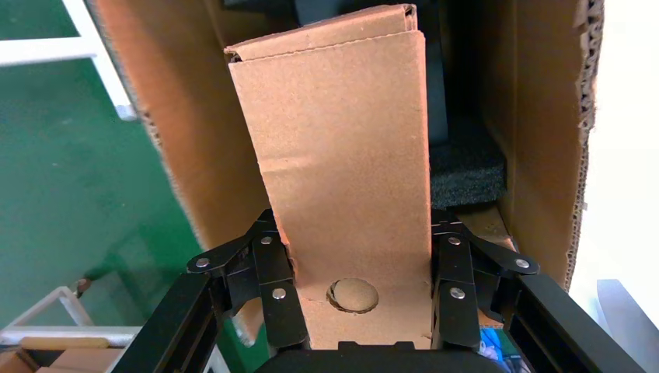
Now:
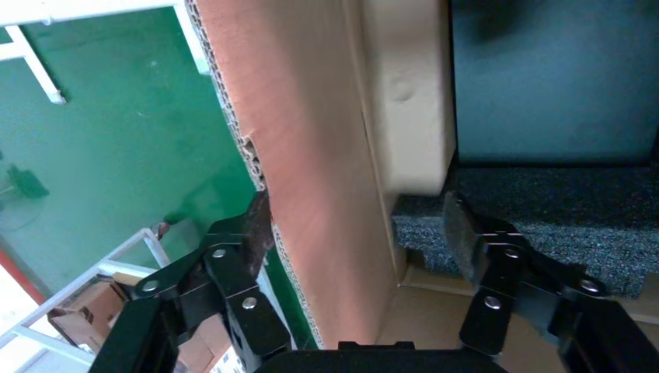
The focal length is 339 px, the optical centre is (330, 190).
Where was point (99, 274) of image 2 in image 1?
[1, 344]
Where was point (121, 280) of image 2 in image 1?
[31, 346]
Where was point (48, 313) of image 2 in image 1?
out of view
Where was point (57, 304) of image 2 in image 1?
out of view
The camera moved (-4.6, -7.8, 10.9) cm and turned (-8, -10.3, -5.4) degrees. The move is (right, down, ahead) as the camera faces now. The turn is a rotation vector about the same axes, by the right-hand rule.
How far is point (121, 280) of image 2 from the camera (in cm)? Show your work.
Match in image 1: (31, 346)
Lens distortion: small
Without the rotation = (31, 346) rotated by (8, 10.3, 5.4) degrees = (126, 256)
Disparity in y = 256 - 280 = -24 px
Pixels from centre = 256 - 190 = 66 px
Depth = (focal length * move down - pixels from centre * move ahead) / disparity = (339 * (-7.8) - 66 * 10.9) / (-24) = (-2644.2 - 719.4) / (-24) = -3363.6 / (-24) = 140.2 cm
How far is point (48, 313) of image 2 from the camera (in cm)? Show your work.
Match in image 1: out of view, so can't triangulate
Depth by eye ~ 131.5 cm
